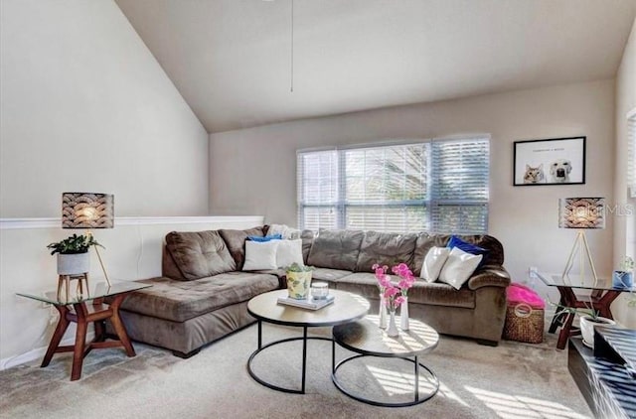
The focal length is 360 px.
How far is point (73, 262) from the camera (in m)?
2.59
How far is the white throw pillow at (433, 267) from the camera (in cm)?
339.6
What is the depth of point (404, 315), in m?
2.37
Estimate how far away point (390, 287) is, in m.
2.32
